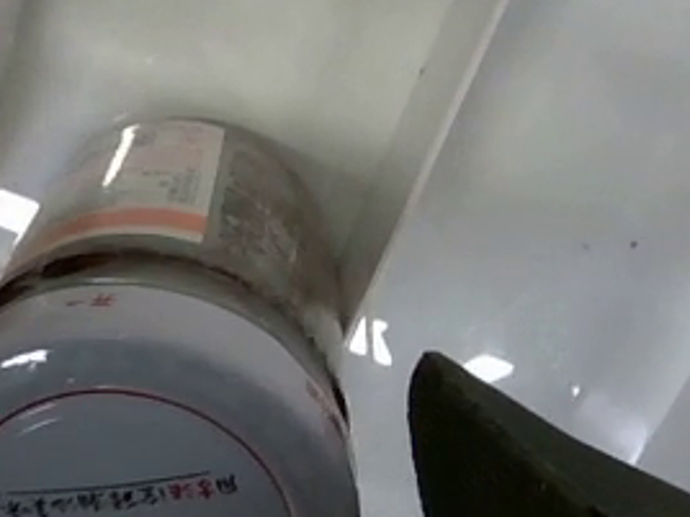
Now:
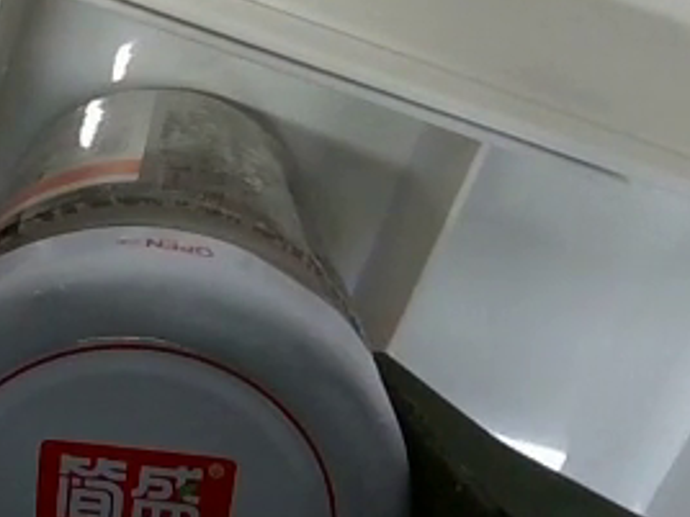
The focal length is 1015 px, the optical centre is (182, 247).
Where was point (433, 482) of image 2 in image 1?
on the gripper
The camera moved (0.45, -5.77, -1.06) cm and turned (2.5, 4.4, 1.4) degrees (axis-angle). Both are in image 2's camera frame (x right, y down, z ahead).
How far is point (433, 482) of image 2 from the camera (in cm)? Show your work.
In image 1: it moves with the camera, so can't triangulate
Depth by eye ≈ 10.3 cm
